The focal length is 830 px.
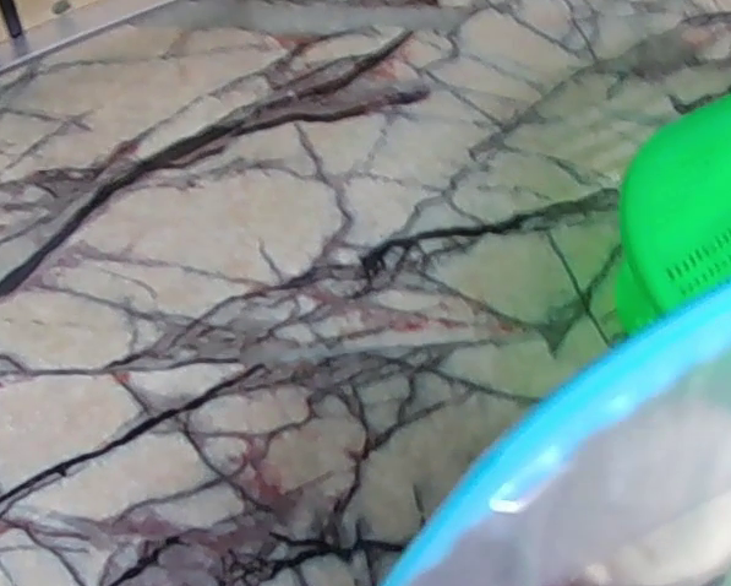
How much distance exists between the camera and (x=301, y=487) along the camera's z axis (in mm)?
378

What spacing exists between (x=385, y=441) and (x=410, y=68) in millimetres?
224

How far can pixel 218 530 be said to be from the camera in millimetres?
365

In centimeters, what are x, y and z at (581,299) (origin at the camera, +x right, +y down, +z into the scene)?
(11.7, 0.2, 43.7)

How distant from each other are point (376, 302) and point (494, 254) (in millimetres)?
72

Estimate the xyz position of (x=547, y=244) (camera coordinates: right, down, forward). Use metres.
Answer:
(0.101, -0.028, 0.446)

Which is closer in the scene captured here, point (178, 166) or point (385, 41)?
point (178, 166)

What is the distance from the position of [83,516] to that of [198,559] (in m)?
0.06

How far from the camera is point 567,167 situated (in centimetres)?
46.8

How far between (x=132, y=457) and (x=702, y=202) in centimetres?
34.4

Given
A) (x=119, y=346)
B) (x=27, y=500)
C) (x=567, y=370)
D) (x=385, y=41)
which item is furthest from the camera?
(x=385, y=41)

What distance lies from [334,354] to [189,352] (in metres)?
0.07

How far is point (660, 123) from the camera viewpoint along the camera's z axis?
1.619 feet

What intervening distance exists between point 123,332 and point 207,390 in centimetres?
5.2

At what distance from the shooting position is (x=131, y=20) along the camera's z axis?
1.532ft

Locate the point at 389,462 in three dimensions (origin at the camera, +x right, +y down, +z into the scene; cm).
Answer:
(1.2, 8.1, 38.9)

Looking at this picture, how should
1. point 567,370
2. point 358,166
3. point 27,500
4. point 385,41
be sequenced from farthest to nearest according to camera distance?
1. point 385,41
2. point 358,166
3. point 567,370
4. point 27,500

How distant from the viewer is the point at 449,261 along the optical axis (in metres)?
0.43

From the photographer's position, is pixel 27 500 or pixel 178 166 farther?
pixel 178 166

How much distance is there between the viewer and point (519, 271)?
0.44m

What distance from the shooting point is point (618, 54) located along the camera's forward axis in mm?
510

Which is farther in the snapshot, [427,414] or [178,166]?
[178,166]

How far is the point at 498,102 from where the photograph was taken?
0.48 m
